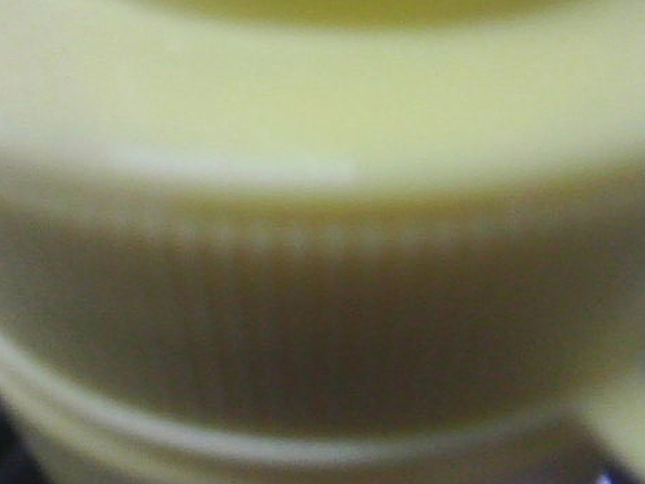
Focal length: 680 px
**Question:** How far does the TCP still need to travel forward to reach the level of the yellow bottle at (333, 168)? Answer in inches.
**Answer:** That'd be 0.9 inches.

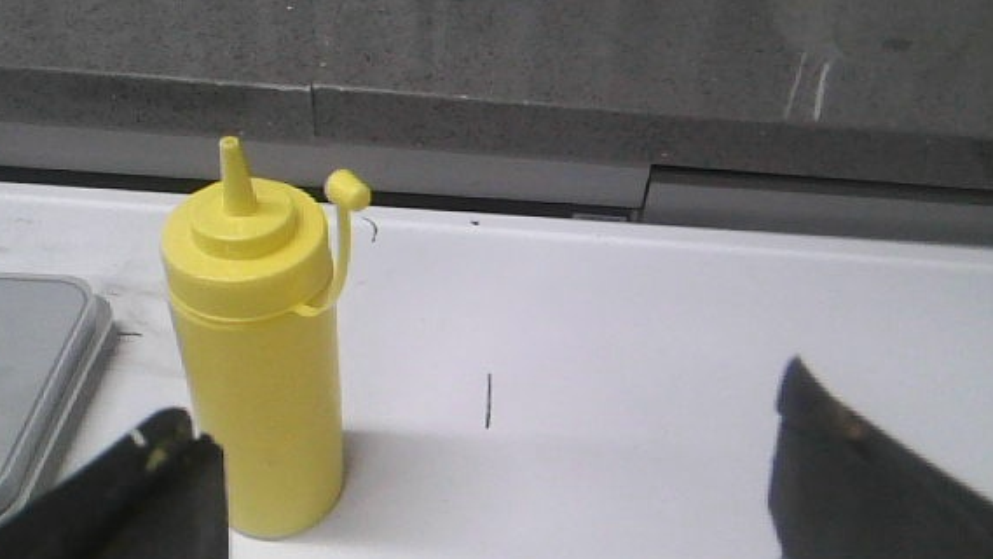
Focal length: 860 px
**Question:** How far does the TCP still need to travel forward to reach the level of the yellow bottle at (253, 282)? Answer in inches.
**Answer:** That'd be 6.9 inches.

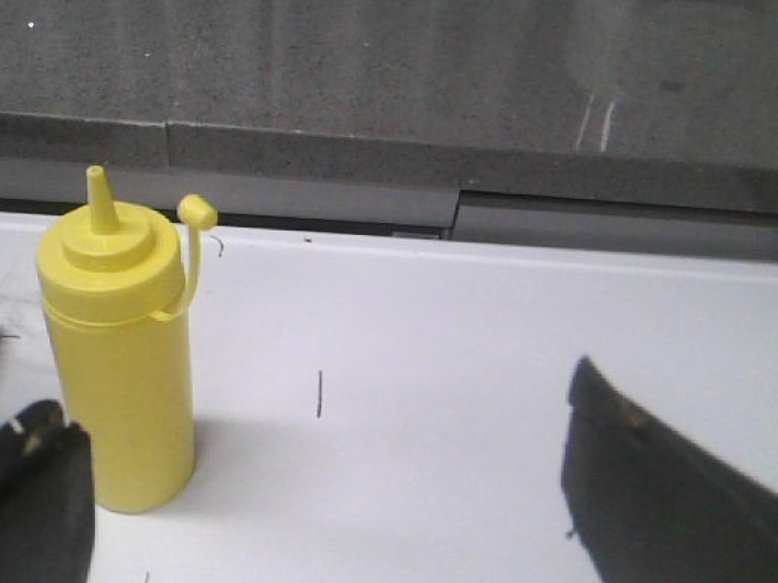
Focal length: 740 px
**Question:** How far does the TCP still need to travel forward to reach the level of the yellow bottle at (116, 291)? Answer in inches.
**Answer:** That'd be 6.9 inches.

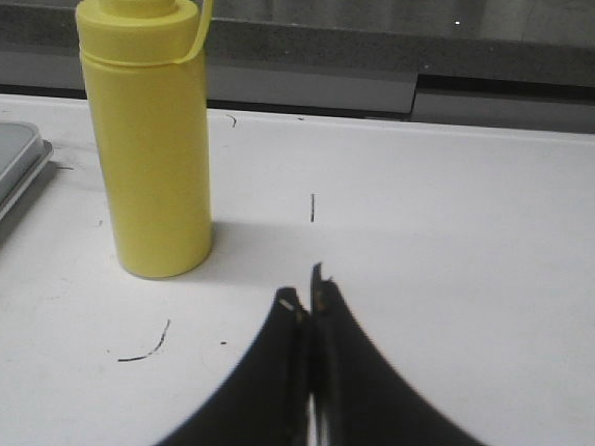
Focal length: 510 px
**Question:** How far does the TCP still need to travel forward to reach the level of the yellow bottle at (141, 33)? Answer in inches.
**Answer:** That'd be 6.0 inches.

